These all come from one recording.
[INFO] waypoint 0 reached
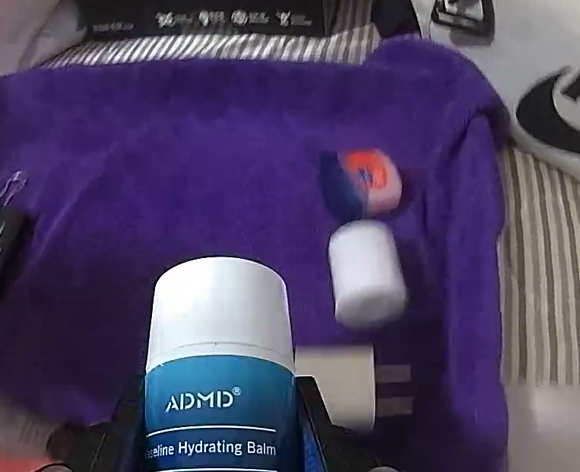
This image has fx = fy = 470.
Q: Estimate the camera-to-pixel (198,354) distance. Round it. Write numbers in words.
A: ten centimetres
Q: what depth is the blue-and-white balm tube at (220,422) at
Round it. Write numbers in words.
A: nine centimetres
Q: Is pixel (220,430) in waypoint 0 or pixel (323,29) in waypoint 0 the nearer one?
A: pixel (220,430) in waypoint 0
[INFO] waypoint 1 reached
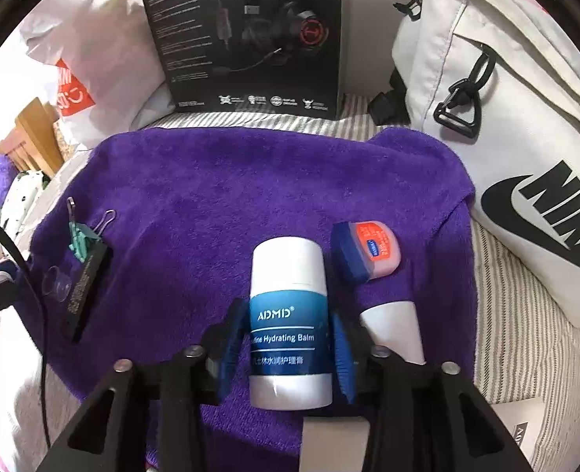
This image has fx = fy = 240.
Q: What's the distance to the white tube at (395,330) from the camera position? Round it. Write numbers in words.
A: nine centimetres
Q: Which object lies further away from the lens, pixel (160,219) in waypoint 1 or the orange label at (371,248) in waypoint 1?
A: pixel (160,219) in waypoint 1
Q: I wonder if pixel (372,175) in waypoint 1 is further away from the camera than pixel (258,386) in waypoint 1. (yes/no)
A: yes
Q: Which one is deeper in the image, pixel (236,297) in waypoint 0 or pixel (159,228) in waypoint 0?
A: pixel (159,228) in waypoint 0
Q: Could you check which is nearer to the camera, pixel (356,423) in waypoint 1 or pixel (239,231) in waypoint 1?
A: pixel (356,423) in waypoint 1
